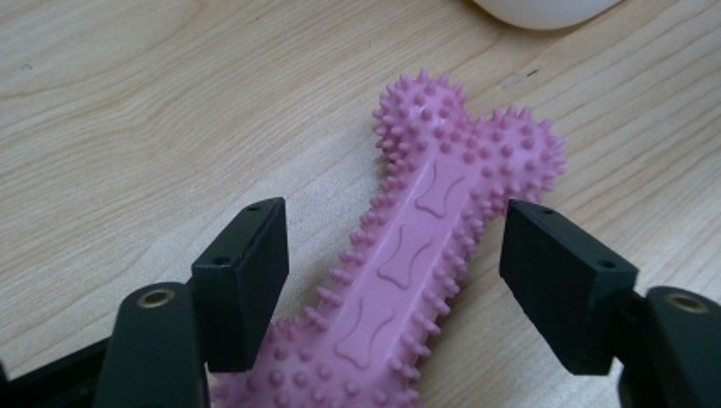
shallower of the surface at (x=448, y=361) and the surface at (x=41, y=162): the surface at (x=448, y=361)
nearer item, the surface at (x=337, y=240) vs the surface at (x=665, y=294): the surface at (x=665, y=294)
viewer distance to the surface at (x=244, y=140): 14cm
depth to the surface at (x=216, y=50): 15cm
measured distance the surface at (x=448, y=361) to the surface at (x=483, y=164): 6cm
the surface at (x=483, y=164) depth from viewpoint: 9cm
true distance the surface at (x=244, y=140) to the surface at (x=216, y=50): 5cm
